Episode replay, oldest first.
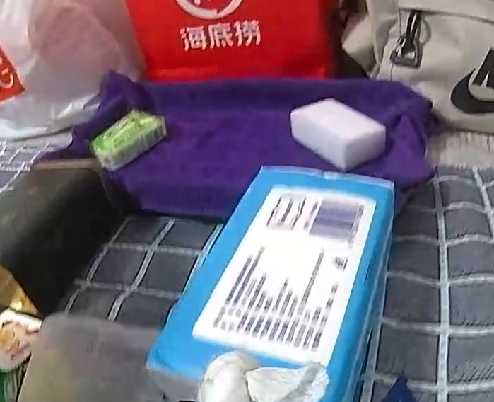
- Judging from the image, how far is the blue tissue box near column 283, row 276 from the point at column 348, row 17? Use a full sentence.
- The real-world distance between the blue tissue box near column 283, row 276 and the point at column 348, row 17 is approximately 39 cm.
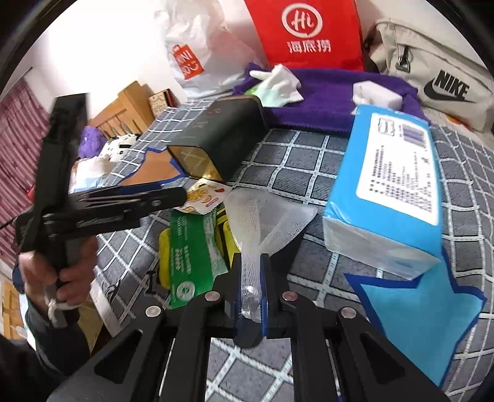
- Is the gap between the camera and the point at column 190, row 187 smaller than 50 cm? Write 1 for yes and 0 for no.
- 1
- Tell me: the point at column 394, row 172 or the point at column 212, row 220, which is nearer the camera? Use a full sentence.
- The nearer to the camera, of the point at column 394, row 172 and the point at column 212, row 220, is the point at column 394, row 172.
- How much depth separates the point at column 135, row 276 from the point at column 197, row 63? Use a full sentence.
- The point at column 197, row 63 is farther from the camera than the point at column 135, row 276 by 15 cm.
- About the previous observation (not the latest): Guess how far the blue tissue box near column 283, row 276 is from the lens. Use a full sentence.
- The distance between the lens and the blue tissue box near column 283, row 276 is 21 cm.
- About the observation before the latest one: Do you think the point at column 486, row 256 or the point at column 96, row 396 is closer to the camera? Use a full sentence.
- For the point at column 486, row 256 versus the point at column 96, row 396, closer to the camera is the point at column 96, row 396.
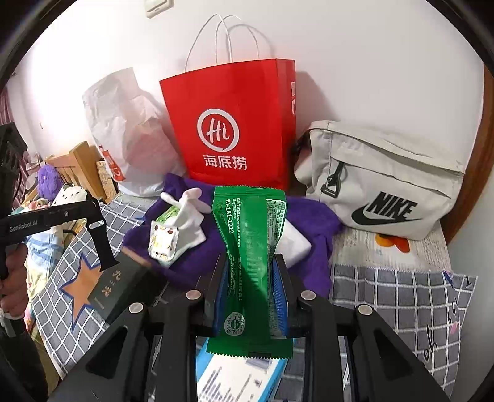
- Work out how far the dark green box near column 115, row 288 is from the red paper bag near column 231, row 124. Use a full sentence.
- The straight-line distance between the dark green box near column 115, row 288 and the red paper bag near column 231, row 124 is 32 cm.
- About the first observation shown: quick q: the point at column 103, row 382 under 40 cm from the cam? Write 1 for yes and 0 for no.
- 1
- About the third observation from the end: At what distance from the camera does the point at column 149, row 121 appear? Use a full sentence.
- The camera is separated from the point at column 149, row 121 by 46 cm.
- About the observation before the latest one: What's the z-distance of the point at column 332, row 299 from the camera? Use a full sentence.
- The point at column 332, row 299 has a depth from the camera of 12 cm.
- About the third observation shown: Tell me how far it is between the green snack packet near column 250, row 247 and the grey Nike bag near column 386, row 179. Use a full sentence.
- The 3D distance between the green snack packet near column 250, row 247 and the grey Nike bag near column 386, row 179 comes to 26 cm.
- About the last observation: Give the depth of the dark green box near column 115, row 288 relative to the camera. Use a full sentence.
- The camera depth at the dark green box near column 115, row 288 is 21 cm.
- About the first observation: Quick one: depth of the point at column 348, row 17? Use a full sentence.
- The point at column 348, row 17 has a depth from the camera of 48 cm.
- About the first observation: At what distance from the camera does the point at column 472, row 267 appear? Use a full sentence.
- The photo places the point at column 472, row 267 at a depth of 26 cm.
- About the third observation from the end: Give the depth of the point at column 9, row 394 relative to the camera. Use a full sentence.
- Looking through the camera, the point at column 9, row 394 is about 22 cm away.
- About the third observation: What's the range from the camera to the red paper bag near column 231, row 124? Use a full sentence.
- The red paper bag near column 231, row 124 sits 29 cm from the camera.
